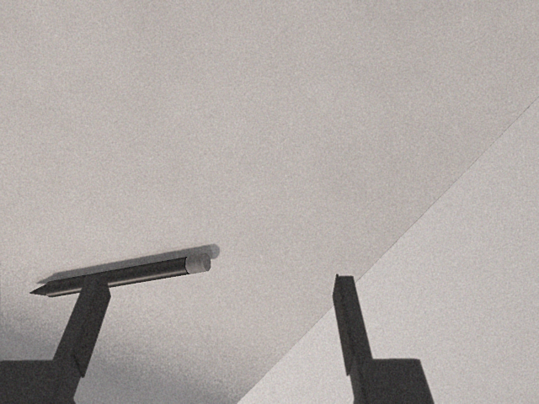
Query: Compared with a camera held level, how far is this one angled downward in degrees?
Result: About 52 degrees.
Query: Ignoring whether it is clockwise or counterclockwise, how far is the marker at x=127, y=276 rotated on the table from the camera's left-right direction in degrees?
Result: About 17 degrees.
